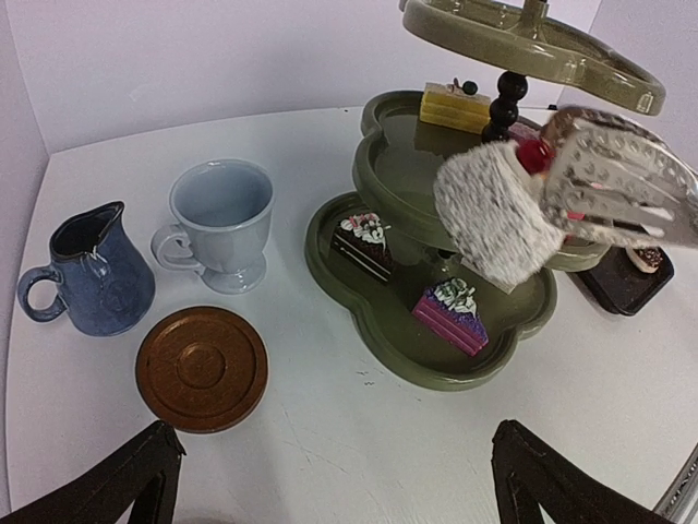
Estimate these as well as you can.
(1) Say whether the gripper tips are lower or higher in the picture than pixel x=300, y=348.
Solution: Lower
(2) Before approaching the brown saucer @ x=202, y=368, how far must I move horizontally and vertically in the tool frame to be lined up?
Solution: 4.3 inches to the left; 4.4 inches down
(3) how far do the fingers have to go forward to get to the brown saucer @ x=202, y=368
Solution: 5.8 inches
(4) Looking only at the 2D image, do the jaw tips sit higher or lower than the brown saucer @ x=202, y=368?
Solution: Lower
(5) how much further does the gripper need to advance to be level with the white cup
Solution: 9.8 inches
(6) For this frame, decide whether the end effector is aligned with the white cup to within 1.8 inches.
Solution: No
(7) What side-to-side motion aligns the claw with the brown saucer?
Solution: 4.3 inches to the left
